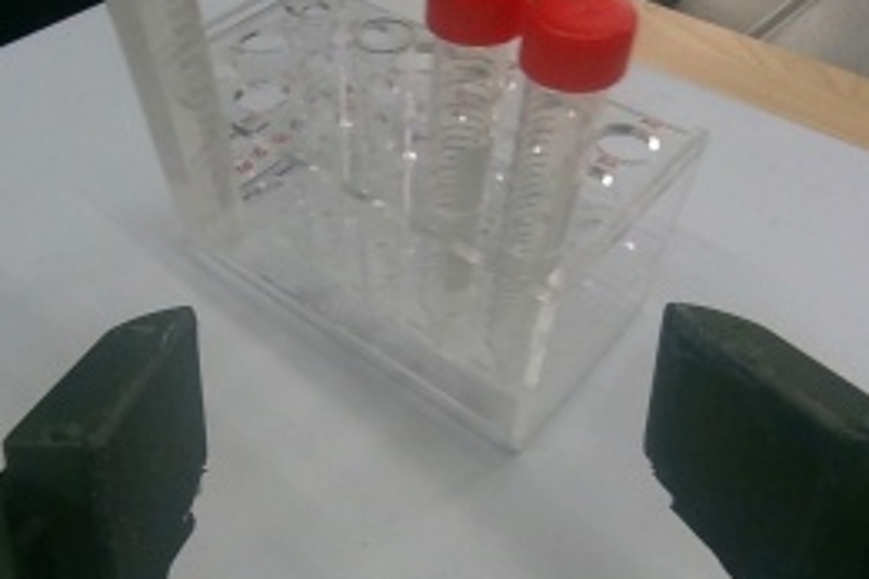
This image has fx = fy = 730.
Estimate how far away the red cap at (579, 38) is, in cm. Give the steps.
Actual size ~ 1.9 cm
Endpoints: (523, 27), (628, 48)
Apparent size = sqrt((628 - 523)**2 + (48 - 27)**2) = 107 px
Depth = focal length * actual size / apparent size = 730 * 1.9 / 107 = 13.0 cm
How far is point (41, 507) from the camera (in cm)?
7.0
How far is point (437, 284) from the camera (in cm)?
20.3
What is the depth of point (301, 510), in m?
0.211
